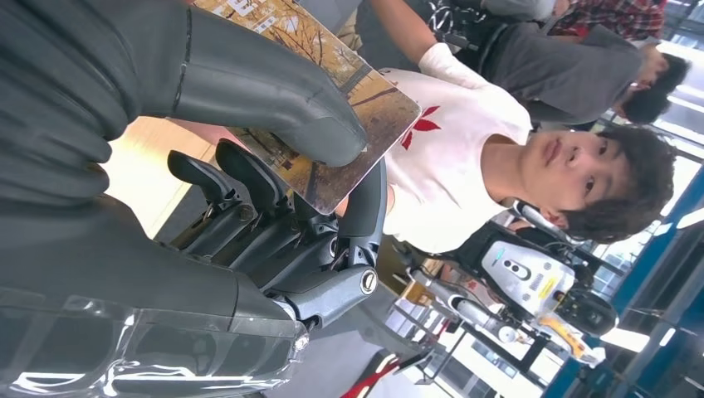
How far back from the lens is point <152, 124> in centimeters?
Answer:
Its depth is about 48.3 cm.
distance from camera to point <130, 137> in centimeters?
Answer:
The depth is 47.3 cm.
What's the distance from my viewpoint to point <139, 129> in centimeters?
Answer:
That's 47.5 cm.
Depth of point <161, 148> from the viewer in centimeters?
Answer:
The depth is 51.0 cm.
